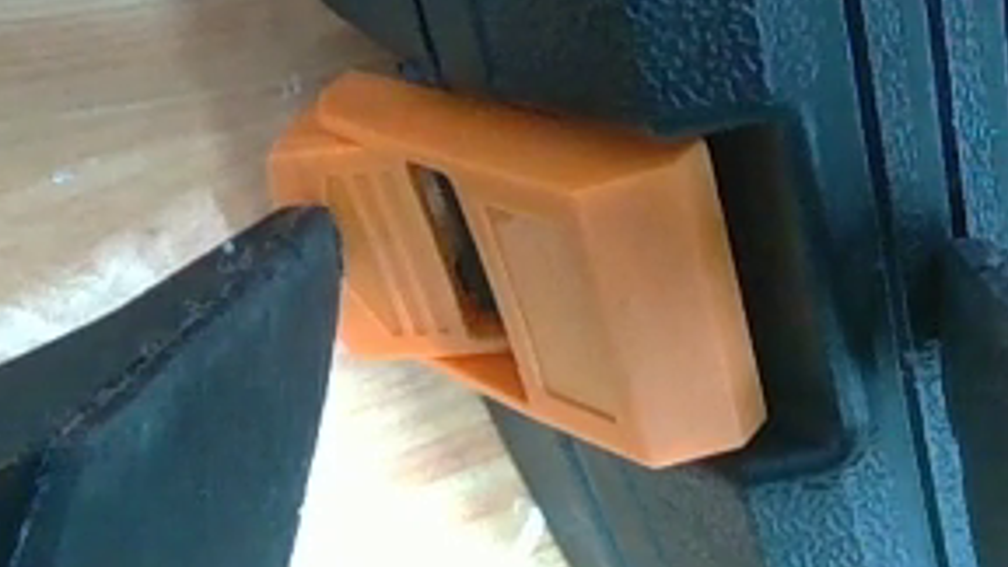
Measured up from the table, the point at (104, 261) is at 0 cm.
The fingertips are 4 cm off the table.
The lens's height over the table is 14 cm.
